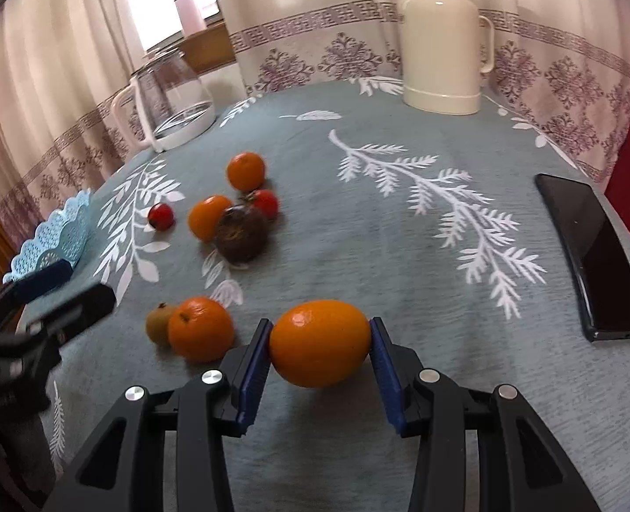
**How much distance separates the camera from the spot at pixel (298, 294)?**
17 centimeters.

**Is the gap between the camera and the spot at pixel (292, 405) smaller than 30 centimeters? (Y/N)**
Y.

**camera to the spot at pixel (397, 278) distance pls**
16 centimeters.

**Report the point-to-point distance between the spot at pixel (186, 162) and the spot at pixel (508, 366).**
43 centimeters.

